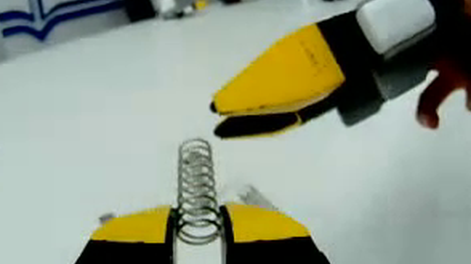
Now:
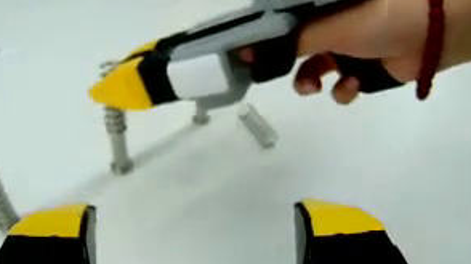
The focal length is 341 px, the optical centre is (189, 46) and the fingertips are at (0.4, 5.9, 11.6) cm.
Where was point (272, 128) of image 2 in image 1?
[269, 201]
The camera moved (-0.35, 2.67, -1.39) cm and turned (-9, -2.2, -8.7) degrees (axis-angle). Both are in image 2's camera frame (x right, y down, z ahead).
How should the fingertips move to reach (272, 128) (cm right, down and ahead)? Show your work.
In image 1: (269, 201)
Lens distortion: too large to triangulate
Depth ~ 29.4 cm
Right of the camera ~ 7.5 cm
Down from the camera ~ 7.4 cm
Offset = (right, down, depth) - fingertips = (7.5, 7.4, 29.4) - (0.4, 5.9, 11.6) = (7.1, 1.5, 17.8) cm
Between the fingers? no
